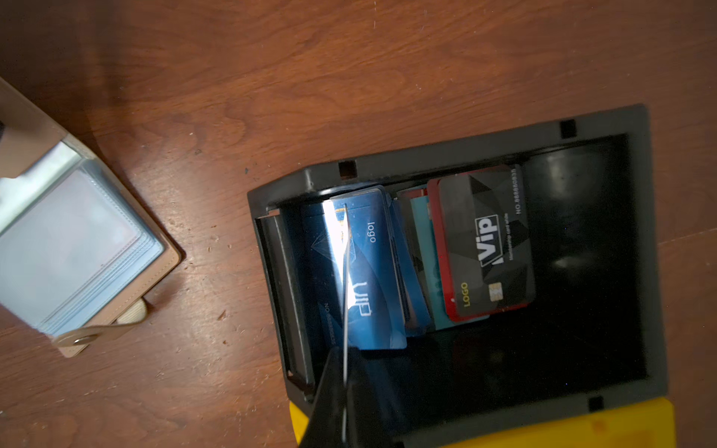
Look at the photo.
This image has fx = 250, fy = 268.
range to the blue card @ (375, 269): 6 inches.
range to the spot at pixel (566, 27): 7 inches.
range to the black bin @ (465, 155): 4 inches.
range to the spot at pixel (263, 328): 7 inches.
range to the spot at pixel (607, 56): 7 inches.
